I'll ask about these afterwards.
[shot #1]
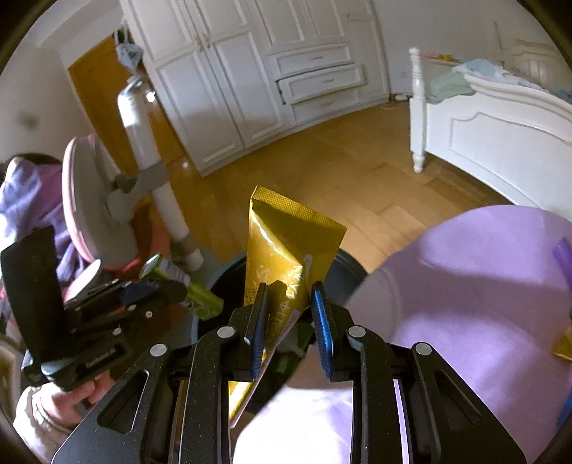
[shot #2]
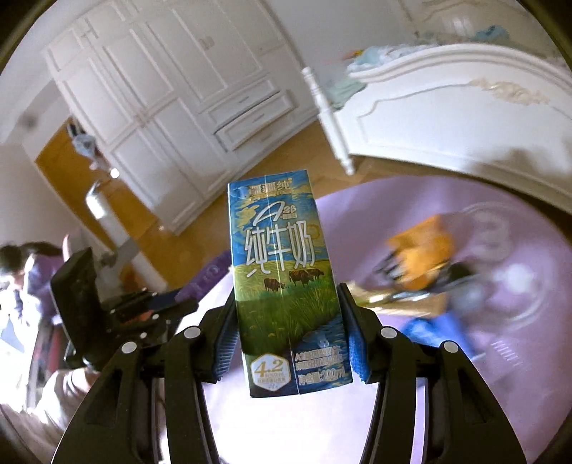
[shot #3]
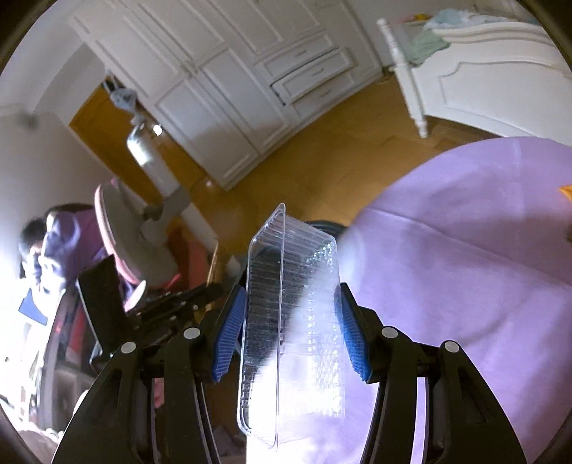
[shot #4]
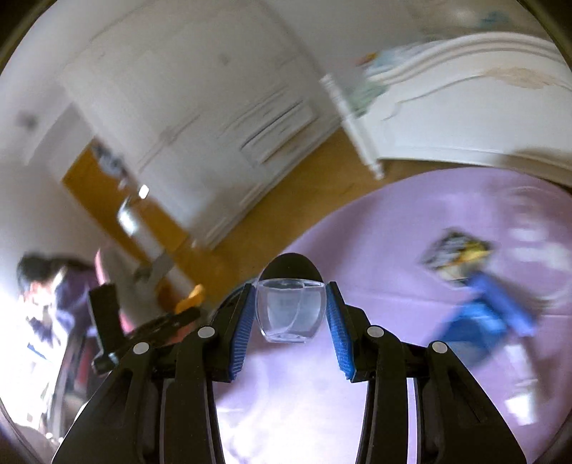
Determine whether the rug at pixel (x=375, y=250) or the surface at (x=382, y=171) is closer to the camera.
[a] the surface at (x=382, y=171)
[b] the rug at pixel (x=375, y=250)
[b] the rug at pixel (x=375, y=250)
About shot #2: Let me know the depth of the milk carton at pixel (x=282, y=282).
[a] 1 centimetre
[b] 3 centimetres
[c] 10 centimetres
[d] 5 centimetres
[c] 10 centimetres
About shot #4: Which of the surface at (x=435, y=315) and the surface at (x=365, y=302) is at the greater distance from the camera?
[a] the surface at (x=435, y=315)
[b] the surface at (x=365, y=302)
[b] the surface at (x=365, y=302)
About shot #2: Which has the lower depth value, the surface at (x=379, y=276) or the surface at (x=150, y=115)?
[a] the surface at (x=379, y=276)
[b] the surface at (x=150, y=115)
[a] the surface at (x=379, y=276)
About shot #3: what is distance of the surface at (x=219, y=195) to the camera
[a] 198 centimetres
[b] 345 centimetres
[a] 198 centimetres
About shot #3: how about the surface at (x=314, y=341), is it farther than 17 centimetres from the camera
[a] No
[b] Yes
[a] No
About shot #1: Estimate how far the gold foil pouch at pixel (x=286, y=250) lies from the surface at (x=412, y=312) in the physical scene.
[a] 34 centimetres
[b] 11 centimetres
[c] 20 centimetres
[b] 11 centimetres
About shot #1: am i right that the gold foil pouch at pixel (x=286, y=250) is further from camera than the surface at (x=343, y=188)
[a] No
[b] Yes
[a] No
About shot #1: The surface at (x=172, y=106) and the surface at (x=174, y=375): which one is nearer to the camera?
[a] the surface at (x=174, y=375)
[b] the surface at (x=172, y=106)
[a] the surface at (x=174, y=375)
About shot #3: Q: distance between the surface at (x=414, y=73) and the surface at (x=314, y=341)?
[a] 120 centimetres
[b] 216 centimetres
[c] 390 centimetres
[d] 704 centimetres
[a] 120 centimetres
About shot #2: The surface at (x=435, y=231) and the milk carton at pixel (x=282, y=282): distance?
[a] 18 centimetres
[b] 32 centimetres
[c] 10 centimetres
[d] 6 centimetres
[a] 18 centimetres
